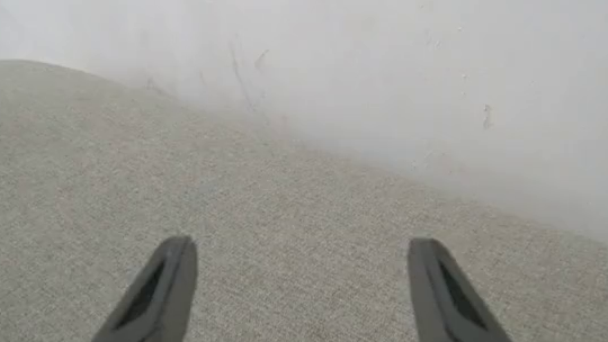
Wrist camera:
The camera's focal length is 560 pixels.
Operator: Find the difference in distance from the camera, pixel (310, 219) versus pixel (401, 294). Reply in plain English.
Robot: Depth difference is 5.1 cm.
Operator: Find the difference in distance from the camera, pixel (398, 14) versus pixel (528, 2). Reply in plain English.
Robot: Depth difference is 6.3 cm.
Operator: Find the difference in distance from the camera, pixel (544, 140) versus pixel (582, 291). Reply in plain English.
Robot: Depth difference is 14.5 cm.
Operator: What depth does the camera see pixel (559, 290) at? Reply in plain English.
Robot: Maybe 25.1 cm.
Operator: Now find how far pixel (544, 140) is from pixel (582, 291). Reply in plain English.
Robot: Roughly 17.0 cm.
